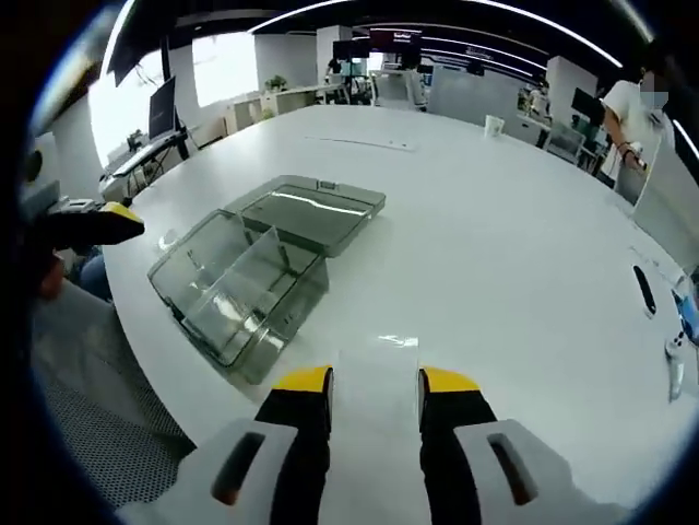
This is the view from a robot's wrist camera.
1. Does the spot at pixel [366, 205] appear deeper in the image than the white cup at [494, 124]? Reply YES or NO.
NO.
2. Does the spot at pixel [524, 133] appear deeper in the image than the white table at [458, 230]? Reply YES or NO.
YES.
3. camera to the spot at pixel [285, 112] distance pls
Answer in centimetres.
312.0 centimetres.
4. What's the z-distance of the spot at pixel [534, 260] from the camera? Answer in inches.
9.2 inches.
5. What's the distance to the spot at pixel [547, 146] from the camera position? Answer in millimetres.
1713 millimetres.
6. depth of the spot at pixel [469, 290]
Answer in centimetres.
20.6 centimetres.
